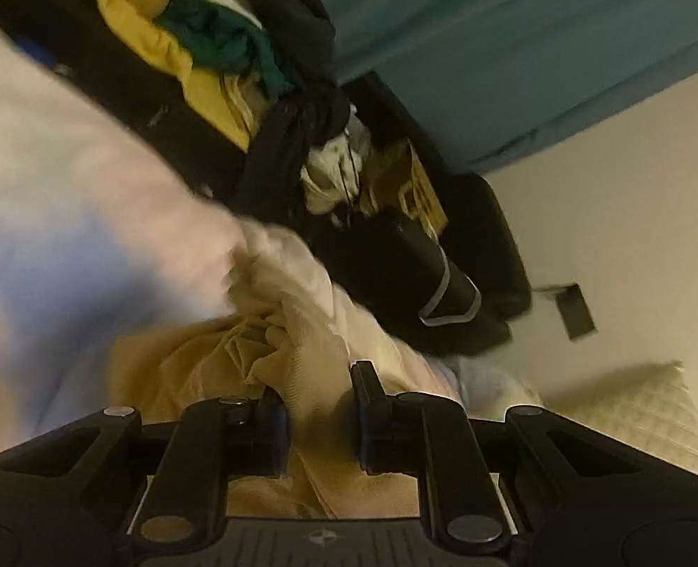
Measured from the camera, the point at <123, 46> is 77.8 centimeters away.
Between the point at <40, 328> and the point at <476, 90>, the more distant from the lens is the point at <476, 90>.
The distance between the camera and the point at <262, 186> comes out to 104.2 centimeters.
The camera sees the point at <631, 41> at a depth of 146.9 centimeters.
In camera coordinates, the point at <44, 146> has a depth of 35.5 centimeters.
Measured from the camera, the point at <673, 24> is 140.0 centimeters away.
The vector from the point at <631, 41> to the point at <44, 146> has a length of 179.1 centimeters.
